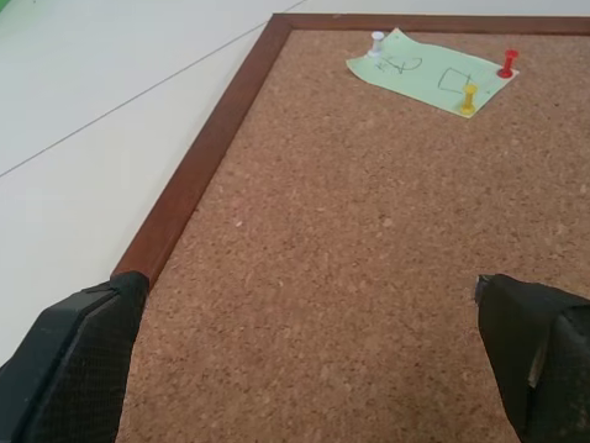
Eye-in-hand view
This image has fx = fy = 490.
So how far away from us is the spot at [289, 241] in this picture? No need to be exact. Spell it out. Nineteen centimetres
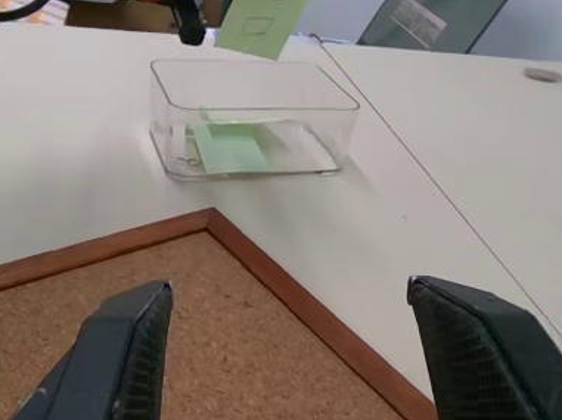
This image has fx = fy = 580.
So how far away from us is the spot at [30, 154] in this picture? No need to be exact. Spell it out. Forty-one centimetres
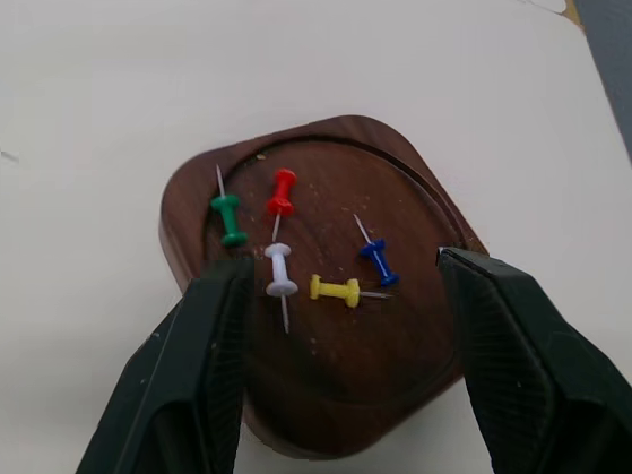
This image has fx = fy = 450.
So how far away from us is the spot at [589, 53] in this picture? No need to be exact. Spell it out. Twenty-nine centimetres
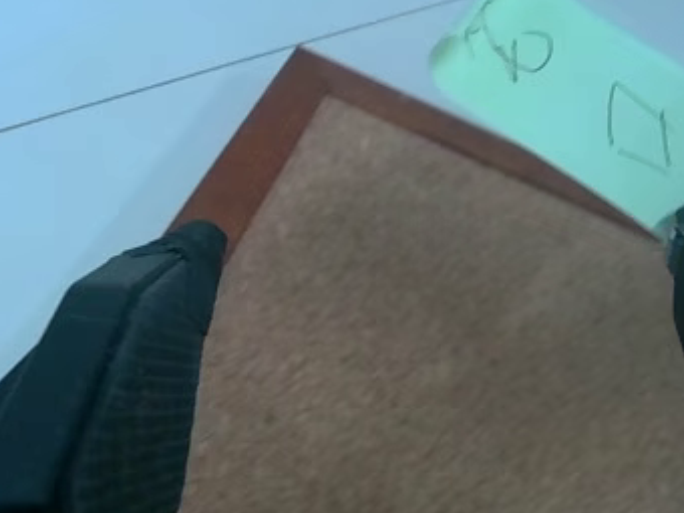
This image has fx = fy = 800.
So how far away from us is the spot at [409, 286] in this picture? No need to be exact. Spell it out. Twenty-two centimetres
